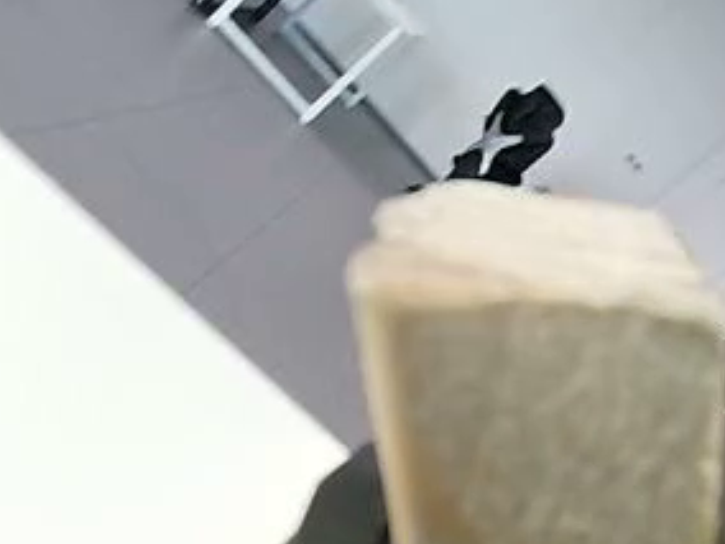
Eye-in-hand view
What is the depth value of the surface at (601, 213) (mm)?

Roughly 66 millimeters

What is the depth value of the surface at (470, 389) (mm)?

Roughly 54 millimeters

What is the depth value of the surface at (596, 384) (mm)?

Roughly 53 millimeters

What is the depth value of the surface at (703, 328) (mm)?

Roughly 51 millimeters

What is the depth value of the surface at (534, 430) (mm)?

Roughly 54 millimeters

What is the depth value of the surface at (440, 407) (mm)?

Roughly 55 millimeters

